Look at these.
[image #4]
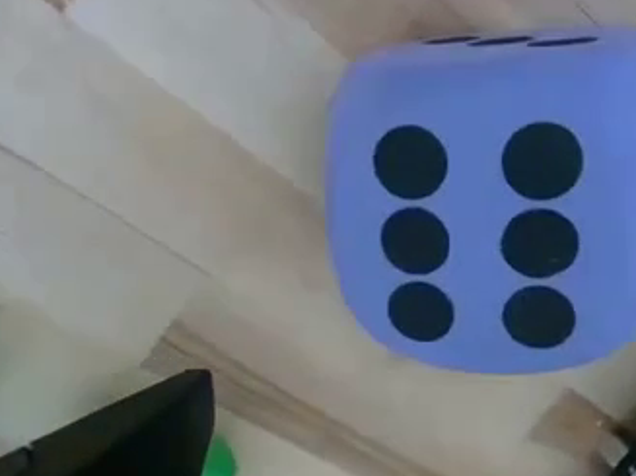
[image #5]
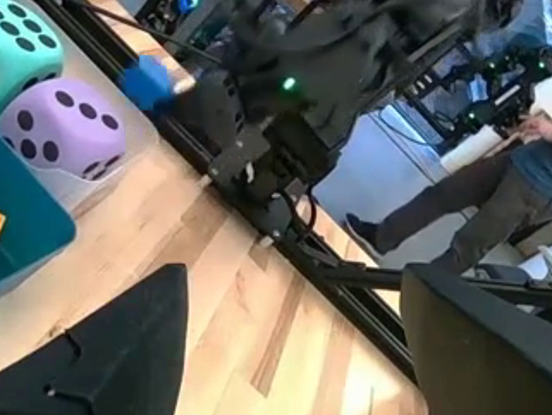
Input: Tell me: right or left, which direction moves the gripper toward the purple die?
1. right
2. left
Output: 2.
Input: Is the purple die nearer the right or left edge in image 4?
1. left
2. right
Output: 2.
